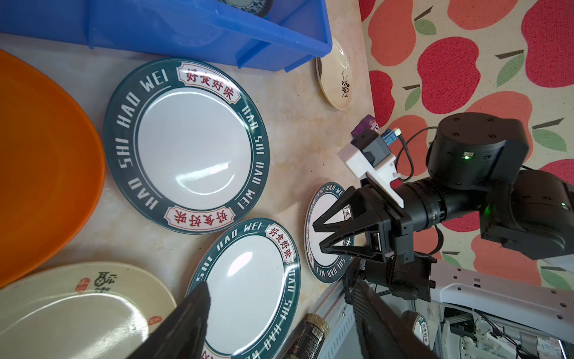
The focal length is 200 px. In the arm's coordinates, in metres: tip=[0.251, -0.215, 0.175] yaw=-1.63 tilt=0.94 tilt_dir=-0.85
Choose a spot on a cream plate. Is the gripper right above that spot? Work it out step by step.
Cream plate: at (86, 310)
Spot straight below the gripper: (172, 244)
Gap right in the image ≈ -0.061 m
Gap up in the image ≈ -0.042 m
Image right, in the arm's axes = (cos(yaw), sin(yaw)) = (cos(-1.63), sin(-1.63)) = (-0.059, -0.998)
Image up, in the arm's axes = (-sin(yaw), cos(yaw)) = (0.998, -0.059)
Move = gap right × image right + gap up × image up = -0.061 × (-0.059, -0.998) + (-0.042) × (0.998, -0.059) = (-0.038, 0.063) m
Target = tip + move = (0.251, -0.215) + (-0.038, 0.063) = (0.213, -0.152) m
Length of the move = √((-0.038)² + 0.063²) = 0.074 m
Lined up (within 0.02 m)? 0.074 ≥ 0.02, so no
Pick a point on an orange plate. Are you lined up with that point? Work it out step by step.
Orange plate: at (52, 167)
Spot straight below the gripper: (172, 244)
Gap right in the image ≈ -0.089 m
Gap up in the image ≈ 0.064 m
Image right, in the arm's axes = (cos(yaw), sin(yaw)) = (cos(-1.63), sin(-1.63)) = (-0.059, -0.998)
Image up, in the arm's axes = (-sin(yaw), cos(yaw)) = (0.998, -0.059)
Move = gap right × image right + gap up × image up = -0.089 × (-0.059, -0.998) + 0.064 × (0.998, -0.059) = (0.069, 0.085) m
Target = tip + move = (0.251, -0.215) + (0.069, 0.085) = (0.320, -0.130) m
Length of the move = √(0.069² + 0.085²) = 0.109 m
Lined up (within 0.02 m)? 0.109 ≥ 0.02, so no
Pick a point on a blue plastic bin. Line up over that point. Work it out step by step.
Blue plastic bin: at (204, 30)
Spot straight below the gripper: (172, 244)
Gap right in the image ≈ -0.005 m, after correcting for the viewing angle (in raw pixels, the point is right of the landing spot)
Gap up in the image ≈ 0.187 m
Image right, in the arm's axes = (cos(yaw), sin(yaw)) = (cos(-1.63), sin(-1.63)) = (-0.059, -0.998)
Image up, in the arm's axes = (-sin(yaw), cos(yaw)) = (0.998, -0.059)
Move = gap right × image right + gap up × image up = -0.005 × (-0.059, -0.998) + 0.187 × (0.998, -0.059) = (0.187, -0.006) m
Target = tip + move = (0.251, -0.215) + (0.187, -0.006) = (0.438, -0.221) m
Length of the move = √(0.187² + (-0.006)²) = 0.187 m
Lined up before moving (within 0.02 m)? 0.187 ≥ 0.02, so no
